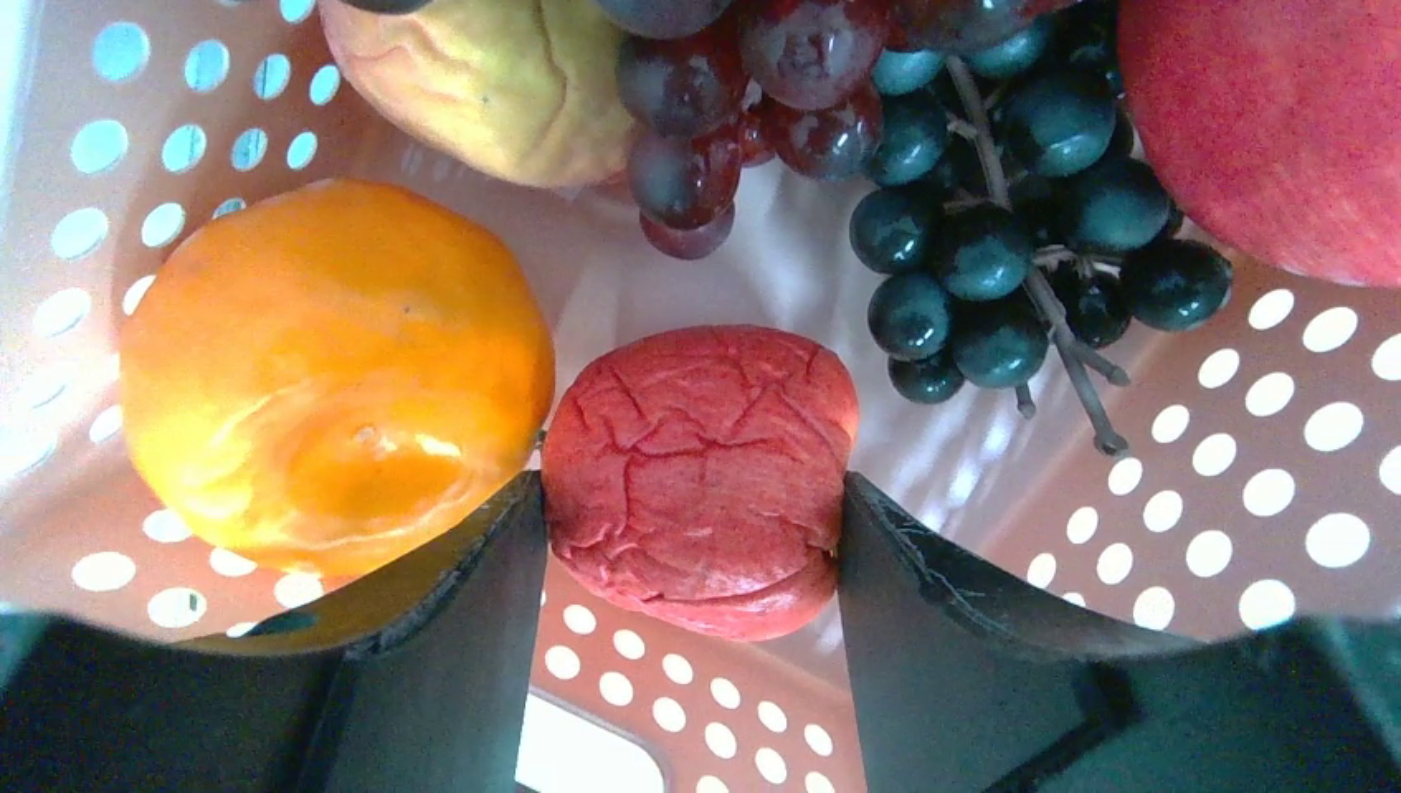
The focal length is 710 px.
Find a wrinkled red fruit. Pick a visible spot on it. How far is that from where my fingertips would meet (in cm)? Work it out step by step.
Where the fingertips would meet: pixel (697, 488), depth ≈ 14.9 cm
Wrinkled red fruit: pixel (702, 479), depth ≈ 12.4 cm
Forward = object depth - fingertip depth = 12.4 - 14.9 = -2.5 cm
Right of the fingertips ≈ 0.1 cm
Down from the fingertips ≈ -0.5 cm
Total distance = √(forward² + right² + down²) = √((-2.5)² + 0.1² + (-0.5)²) = 2.6 cm
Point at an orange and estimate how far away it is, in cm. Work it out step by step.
Position in the image: (331, 380)
Edge pixels: (140, 472), (524, 280)
Apparent size = √((524 - 140)² + (472 - 280)²) = 429 px
Real size ≈ 7.3 cm
Distance = focal length · real size / apparent size = 710 · 7.3 / 429 = 12.1 cm
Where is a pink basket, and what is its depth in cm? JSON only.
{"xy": [1306, 446], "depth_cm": 12.4}
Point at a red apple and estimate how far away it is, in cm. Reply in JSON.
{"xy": [1272, 118], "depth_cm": 9.1}
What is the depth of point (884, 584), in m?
0.101
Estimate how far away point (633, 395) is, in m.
0.131
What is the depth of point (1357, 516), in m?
0.111
